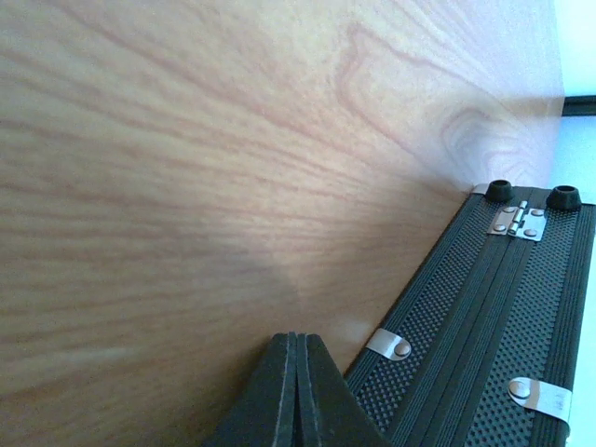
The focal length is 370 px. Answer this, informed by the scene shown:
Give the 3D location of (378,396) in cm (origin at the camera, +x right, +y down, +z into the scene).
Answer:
(2.6, 5.3, 11.3)

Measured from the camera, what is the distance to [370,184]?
0.117 m

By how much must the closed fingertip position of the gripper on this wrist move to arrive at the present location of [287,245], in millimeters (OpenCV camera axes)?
(-3, -29, -5)

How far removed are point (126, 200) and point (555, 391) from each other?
118 millimetres

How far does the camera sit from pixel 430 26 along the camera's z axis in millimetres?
135

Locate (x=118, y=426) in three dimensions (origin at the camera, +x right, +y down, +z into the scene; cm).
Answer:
(-2.9, 3.3, 6.0)

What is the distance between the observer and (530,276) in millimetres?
139

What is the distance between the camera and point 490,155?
0.245m

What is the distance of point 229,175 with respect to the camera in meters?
0.069

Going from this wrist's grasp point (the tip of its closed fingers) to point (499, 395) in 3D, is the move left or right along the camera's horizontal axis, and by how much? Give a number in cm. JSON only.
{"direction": "right", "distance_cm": 5.8}

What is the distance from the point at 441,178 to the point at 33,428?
170 millimetres

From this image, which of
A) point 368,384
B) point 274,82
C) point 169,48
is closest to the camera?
point 169,48

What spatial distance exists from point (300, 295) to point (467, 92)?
0.151 meters

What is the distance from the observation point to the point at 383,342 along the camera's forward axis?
0.435 ft

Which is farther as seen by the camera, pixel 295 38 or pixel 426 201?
pixel 426 201

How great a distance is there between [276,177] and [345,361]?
0.076 m

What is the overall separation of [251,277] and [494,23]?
214 millimetres

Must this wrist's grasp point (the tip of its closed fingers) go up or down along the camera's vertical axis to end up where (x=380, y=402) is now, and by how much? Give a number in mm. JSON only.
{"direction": "down", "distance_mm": 20}

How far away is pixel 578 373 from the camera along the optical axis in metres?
0.103

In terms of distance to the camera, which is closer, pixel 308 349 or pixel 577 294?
pixel 308 349

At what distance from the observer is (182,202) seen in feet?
0.202

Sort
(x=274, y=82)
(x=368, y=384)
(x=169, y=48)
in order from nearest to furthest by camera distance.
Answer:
(x=169, y=48) → (x=274, y=82) → (x=368, y=384)

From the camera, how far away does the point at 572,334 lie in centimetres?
11.2

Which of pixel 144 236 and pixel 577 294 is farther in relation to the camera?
pixel 577 294

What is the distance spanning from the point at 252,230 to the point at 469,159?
17.4cm

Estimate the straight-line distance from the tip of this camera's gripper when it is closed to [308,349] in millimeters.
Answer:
17

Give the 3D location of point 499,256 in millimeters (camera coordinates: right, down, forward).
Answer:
(88, 13, 155)
